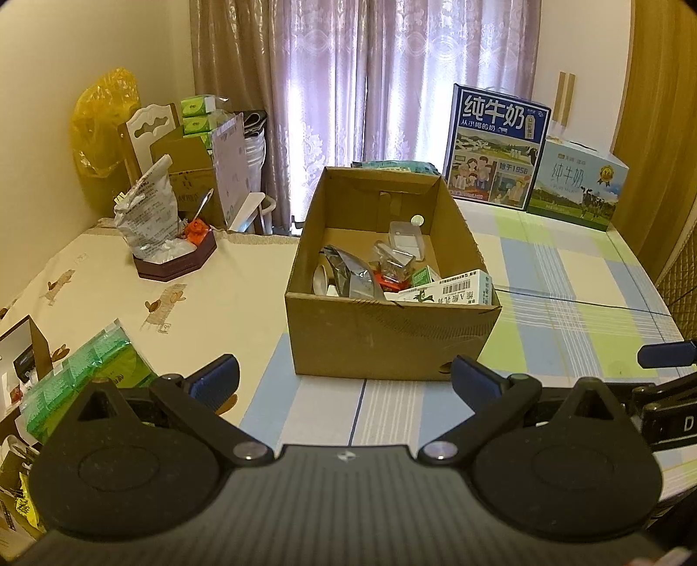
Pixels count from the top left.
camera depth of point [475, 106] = 60.5 cm.
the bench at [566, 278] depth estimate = 53.8 cm.
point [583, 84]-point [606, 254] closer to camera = Point [606, 254].
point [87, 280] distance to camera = 91.7 cm.
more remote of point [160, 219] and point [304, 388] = Point [160, 219].
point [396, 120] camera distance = 153.0 cm.
